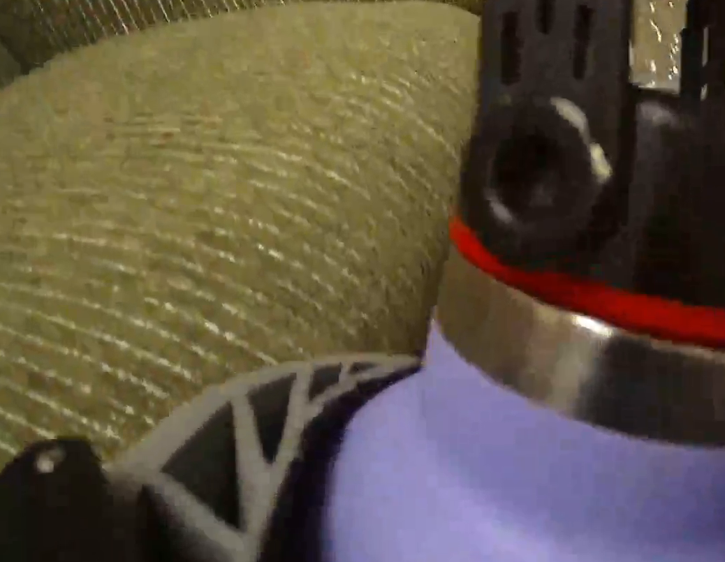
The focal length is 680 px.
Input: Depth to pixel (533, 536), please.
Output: 7.7 cm
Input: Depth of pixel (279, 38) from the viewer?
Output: 32.9 cm
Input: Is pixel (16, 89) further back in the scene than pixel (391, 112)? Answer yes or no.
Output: yes
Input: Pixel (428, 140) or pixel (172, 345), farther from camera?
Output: pixel (428, 140)
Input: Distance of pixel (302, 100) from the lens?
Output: 27.9 cm
